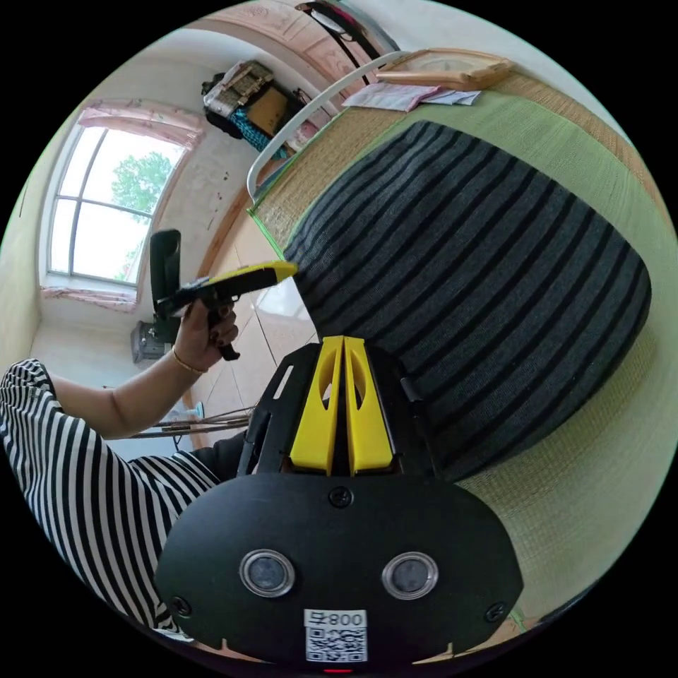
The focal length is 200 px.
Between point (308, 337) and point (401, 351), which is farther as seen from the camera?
point (308, 337)

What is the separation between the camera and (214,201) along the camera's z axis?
268.1cm

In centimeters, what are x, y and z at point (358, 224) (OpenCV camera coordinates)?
(2.8, -23.1, 34.1)

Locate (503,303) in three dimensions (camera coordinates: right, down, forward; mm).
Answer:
(233, -61, 230)

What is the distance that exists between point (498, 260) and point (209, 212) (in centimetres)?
449.5

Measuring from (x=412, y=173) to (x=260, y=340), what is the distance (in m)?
2.101

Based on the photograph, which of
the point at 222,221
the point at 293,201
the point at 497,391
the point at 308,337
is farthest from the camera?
the point at 222,221

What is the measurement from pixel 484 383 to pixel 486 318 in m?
0.094

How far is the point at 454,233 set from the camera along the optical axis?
0.261 m

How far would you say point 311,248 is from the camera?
393mm

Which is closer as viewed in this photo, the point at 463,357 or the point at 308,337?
the point at 463,357

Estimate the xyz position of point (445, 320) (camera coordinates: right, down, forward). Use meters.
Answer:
(0.153, -0.038, 0.274)

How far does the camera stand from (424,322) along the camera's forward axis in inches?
11.57

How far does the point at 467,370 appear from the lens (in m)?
0.256

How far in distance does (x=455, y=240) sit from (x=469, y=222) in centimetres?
4.4

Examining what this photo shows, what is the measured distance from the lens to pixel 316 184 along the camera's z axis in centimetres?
55.0

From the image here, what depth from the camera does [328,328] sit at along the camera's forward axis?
37.7cm

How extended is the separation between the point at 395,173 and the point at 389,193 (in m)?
0.059

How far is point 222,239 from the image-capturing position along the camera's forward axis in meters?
3.328

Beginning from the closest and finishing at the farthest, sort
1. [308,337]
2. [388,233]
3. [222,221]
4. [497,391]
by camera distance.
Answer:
[497,391]
[388,233]
[308,337]
[222,221]

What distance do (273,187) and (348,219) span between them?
65.4 cm

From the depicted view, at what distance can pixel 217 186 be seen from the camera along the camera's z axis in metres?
2.479
